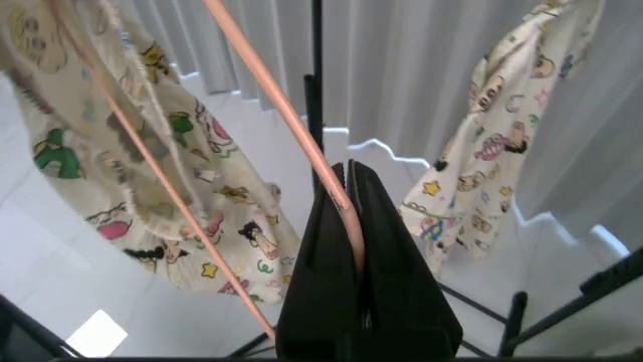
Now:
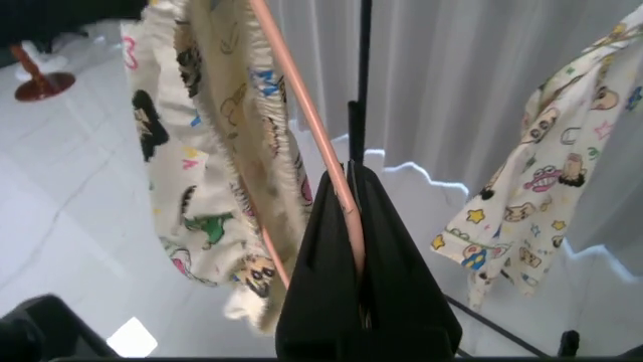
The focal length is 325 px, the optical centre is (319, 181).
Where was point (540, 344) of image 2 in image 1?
[492, 305]
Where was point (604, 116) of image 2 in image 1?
[542, 83]
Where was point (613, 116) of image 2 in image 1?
[550, 83]
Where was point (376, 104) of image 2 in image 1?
[338, 80]
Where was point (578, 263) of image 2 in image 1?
[527, 228]
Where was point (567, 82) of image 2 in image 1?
[510, 51]
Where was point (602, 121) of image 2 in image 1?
[540, 88]
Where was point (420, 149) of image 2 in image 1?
[383, 125]
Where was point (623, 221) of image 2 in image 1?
[567, 188]
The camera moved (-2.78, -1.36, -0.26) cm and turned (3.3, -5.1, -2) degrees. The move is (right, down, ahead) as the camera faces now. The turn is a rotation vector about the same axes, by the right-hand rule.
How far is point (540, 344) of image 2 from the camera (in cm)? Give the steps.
Same point in image 1: (492, 305)
Lens distortion: small
Without the rotation = (492, 305) rotated by (-3.3, 5.1, 2) degrees = (531, 341)
Disparity in x = 531 − 540 = -9 px, too small to triangulate
Depth by eye ≈ 102.3 cm
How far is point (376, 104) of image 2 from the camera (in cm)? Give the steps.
Same point in image 1: (338, 80)
Lens distortion: small
Without the rotation = (338, 80) rotated by (-3.3, 5.1, 2) degrees = (370, 101)
Disparity in x = 370 − 376 = -6 px, too small to triangulate
Depth by eye ≈ 146.8 cm
